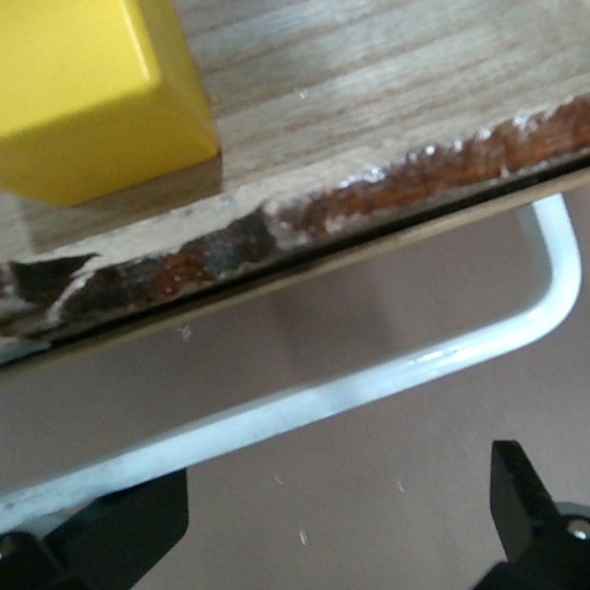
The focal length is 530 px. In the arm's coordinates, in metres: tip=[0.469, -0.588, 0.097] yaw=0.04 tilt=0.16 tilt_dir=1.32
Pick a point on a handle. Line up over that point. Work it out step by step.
Handle: pixel (337, 393)
Where the gripper would land: (339, 402)
Offset right in the picture ~ 0.002 m
Offset up in the picture ~ 0.029 m
Picture right, in the arm's axes = (cos(yaw), sin(yaw)) = (cos(0.04), sin(0.04)) = (0.999, 0.040)
Picture up, in the arm's axes = (-sin(yaw), cos(yaw)) = (-0.040, 0.999)
Move = offset right * picture right + offset up * picture up = 0.002 * (0.999, 0.040) + 0.029 * (-0.040, 0.999) = (0.001, 0.029) m
Target = tip + move = (0.469, -0.588) + (0.001, 0.029) = (0.470, -0.559) m
Length of the move = sqrt(0.001**2 + 0.029**2) = 0.029 m
Already lined up (within 0.02 m)? 0.029 >= 0.02, so no
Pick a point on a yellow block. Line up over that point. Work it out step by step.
Yellow block: pixel (51, 59)
Where the gripper would land: (339, 402)
Offset right in the picture ~ -0.054 m
Offset up in the picture ~ 0.102 m
Picture right, in the arm's axes = (cos(yaw), sin(yaw)) = (cos(0.04), sin(0.04)) = (0.999, 0.040)
Picture up, in the arm's axes = (-sin(yaw), cos(yaw)) = (-0.040, 0.999)
Move = offset right * picture right + offset up * picture up = -0.054 * (0.999, 0.040) + 0.102 * (-0.040, 0.999) = (-0.058, 0.100) m
Target = tip + move = (0.469, -0.588) + (-0.058, 0.100) = (0.411, -0.488) m
Length of the move = sqrt((-0.058)**2 + 0.100**2) = 0.116 m
Already lined up (within 0.02 m)? 0.116 >= 0.02, so no
